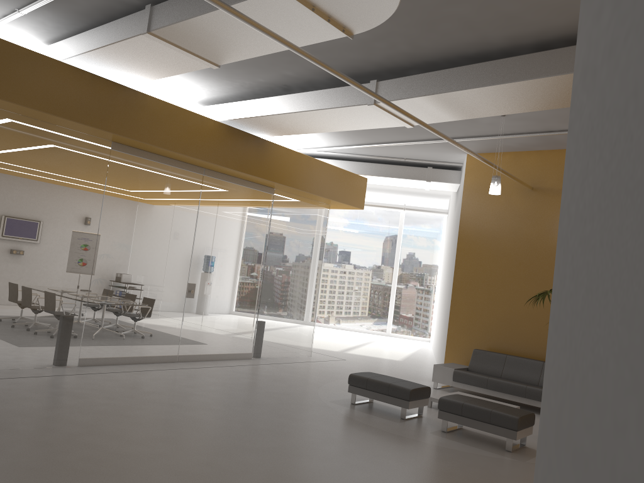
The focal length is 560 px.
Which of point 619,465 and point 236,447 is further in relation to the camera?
point 236,447

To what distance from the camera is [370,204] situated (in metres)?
16.8

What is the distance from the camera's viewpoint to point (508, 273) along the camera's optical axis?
1029 centimetres

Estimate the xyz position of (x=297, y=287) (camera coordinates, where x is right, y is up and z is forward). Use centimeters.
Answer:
(-51, -95, 1144)

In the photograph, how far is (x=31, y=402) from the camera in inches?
231

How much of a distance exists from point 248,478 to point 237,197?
20.6ft

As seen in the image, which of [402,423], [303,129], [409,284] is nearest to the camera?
[402,423]

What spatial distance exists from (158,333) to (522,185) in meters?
6.96

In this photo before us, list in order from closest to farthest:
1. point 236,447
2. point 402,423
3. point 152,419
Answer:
point 236,447 < point 152,419 < point 402,423

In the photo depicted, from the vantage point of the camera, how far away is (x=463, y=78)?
647 cm

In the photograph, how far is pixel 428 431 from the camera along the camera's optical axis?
22.2 ft

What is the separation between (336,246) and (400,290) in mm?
2676

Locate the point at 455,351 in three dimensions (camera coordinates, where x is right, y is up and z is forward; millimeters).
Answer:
(2575, -2114, 10745)

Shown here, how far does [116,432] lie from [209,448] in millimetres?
909

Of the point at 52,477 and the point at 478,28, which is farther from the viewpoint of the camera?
the point at 478,28

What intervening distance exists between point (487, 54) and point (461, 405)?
4.15m

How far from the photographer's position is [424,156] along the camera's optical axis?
11.8 m

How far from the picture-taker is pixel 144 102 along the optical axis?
7980mm

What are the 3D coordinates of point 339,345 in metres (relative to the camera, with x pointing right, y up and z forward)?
(0.47, -2.72, 14.57)

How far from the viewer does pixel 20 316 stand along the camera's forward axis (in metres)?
7.32

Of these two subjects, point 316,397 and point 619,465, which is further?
point 316,397

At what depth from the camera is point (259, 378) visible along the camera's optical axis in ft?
28.6

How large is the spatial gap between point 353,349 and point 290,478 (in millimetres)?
9463
